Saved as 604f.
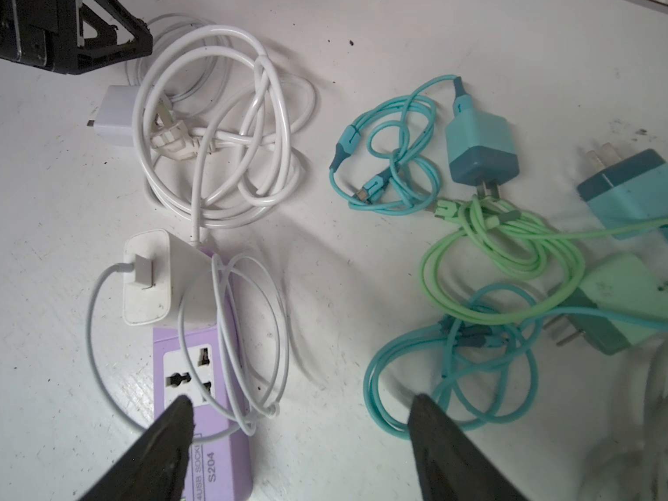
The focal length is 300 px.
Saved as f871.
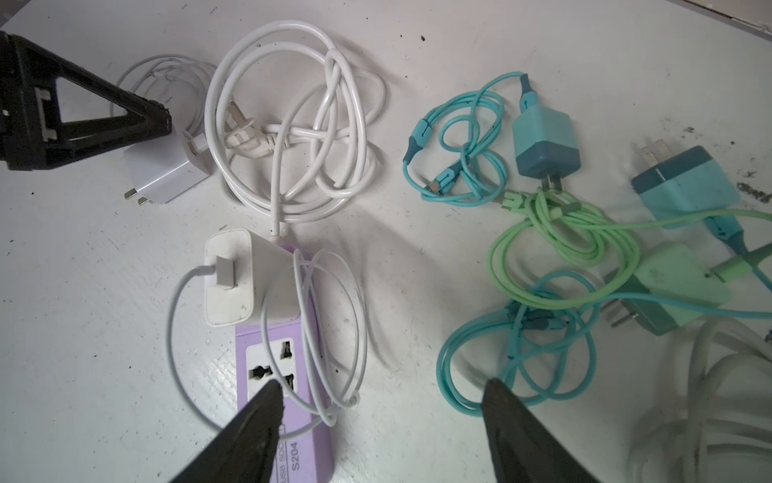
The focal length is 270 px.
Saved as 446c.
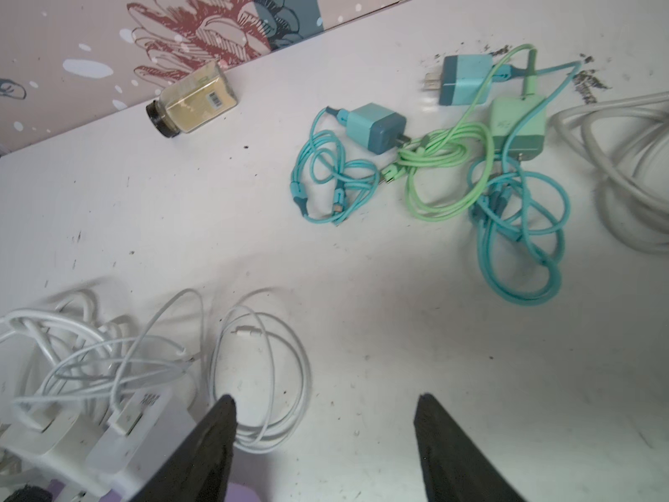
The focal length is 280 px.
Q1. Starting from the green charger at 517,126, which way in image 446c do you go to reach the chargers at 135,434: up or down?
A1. down

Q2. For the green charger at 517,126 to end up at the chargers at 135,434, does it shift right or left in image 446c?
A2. left

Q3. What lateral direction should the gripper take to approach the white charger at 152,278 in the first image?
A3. left

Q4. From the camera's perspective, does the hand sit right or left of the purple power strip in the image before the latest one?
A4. right

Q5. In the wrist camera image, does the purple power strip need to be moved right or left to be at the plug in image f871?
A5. right

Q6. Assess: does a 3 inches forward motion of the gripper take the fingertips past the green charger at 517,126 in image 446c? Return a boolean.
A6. false

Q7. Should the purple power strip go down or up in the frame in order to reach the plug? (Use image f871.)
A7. up

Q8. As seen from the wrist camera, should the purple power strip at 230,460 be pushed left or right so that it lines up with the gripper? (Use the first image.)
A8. right

